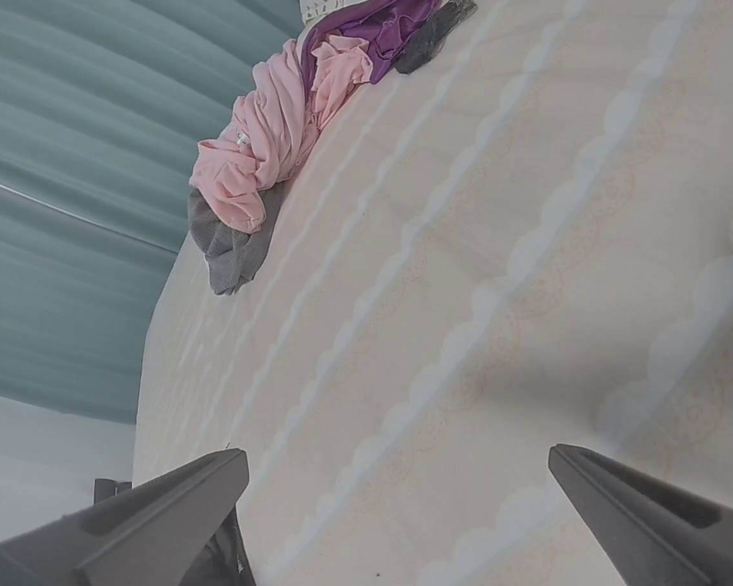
depth check: the spot at 121,139 vs the spot at 582,298, which is farther
The spot at 121,139.
The spot at 460,27 is it farther from camera than the spot at 509,227? Reply YES or NO.
YES.
How far does the camera sit from the spot at 422,368?
17.0 centimeters.
Measure the spot at 582,298 to the spot at 422,368, straight line.
8.7 centimeters.
How far is the spot at 138,77 from where the picture was taken?
107.4 centimeters.
What's the range from the camera to the spot at 627,334?
10.0 centimeters.
